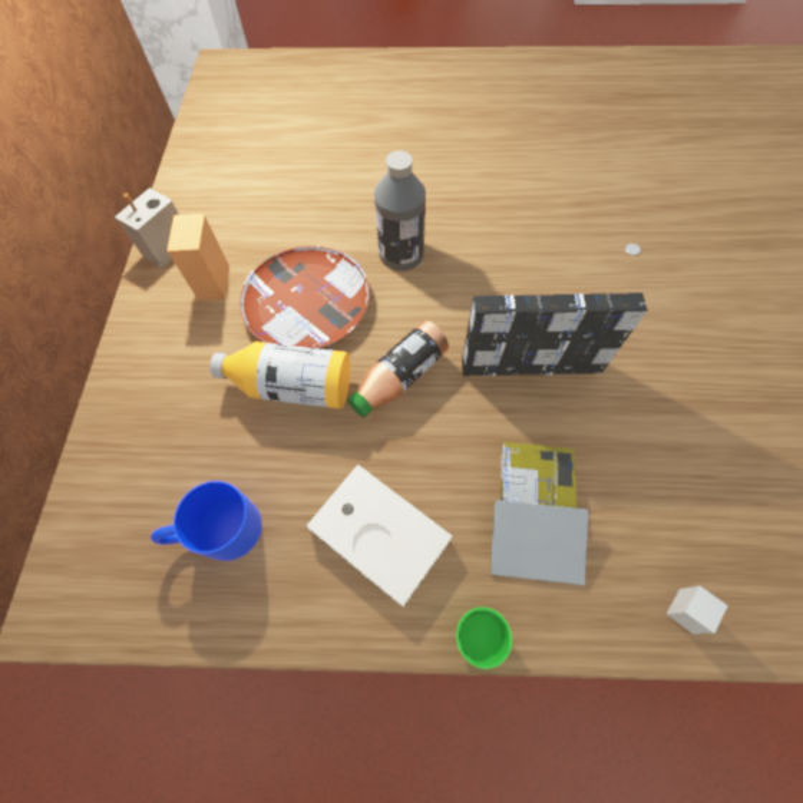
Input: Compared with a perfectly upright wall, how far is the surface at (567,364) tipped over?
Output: 0°
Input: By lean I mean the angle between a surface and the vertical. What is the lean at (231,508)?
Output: 90°
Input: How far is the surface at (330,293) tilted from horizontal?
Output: 0°
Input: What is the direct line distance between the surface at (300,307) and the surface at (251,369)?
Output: 0.144 metres
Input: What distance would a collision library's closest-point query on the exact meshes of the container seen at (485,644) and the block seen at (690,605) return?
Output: 0.163 metres
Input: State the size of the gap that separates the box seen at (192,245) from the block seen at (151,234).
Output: 0.049 metres
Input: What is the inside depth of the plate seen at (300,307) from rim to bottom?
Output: 0.014 metres
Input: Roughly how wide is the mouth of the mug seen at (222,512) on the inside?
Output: 0.068 metres
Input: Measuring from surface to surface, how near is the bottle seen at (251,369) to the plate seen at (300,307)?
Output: 0.011 metres
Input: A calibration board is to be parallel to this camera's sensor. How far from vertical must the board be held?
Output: 64°
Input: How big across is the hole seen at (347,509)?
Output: 0.014 metres
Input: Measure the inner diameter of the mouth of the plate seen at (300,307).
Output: 0.168 metres
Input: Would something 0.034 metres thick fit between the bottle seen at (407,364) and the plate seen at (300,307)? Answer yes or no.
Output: Yes
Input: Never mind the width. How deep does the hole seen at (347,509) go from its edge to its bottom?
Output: 0.020 metres
